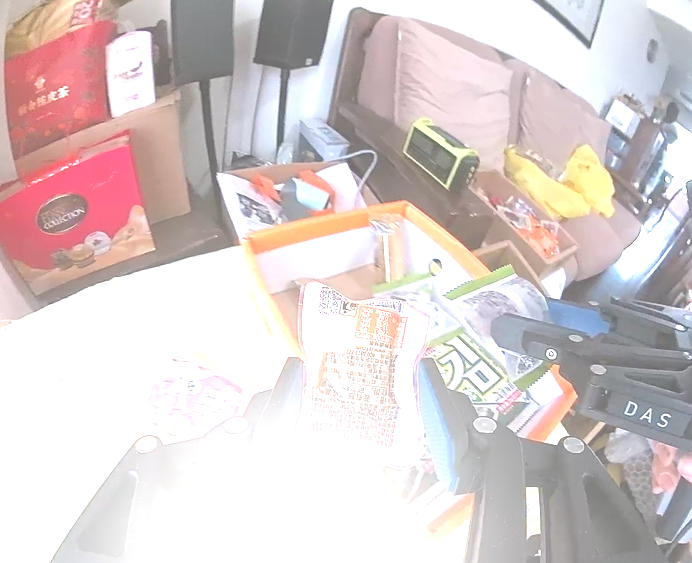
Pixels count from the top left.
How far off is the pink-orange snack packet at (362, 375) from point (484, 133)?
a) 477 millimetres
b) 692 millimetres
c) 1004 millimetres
c)
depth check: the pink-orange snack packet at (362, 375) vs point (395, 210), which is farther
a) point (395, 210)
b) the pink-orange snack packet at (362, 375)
a)
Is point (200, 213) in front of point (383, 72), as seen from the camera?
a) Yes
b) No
a)
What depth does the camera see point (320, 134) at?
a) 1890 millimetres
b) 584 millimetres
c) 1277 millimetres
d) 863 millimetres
d)
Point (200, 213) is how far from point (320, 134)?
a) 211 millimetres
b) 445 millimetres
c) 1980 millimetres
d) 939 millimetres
b)
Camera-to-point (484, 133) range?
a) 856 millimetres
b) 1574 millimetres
a)
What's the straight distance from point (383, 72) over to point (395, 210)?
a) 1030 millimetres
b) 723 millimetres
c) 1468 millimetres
b)
